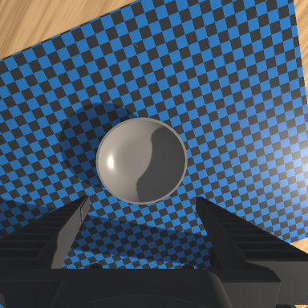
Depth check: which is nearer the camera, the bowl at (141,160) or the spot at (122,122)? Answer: the spot at (122,122)
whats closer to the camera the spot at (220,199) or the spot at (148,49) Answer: the spot at (148,49)
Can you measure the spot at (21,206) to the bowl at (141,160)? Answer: 18.9 cm
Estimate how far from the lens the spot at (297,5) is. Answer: 23.8 cm
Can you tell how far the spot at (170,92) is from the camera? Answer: 25.2 cm
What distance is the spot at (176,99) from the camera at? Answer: 25.5 cm
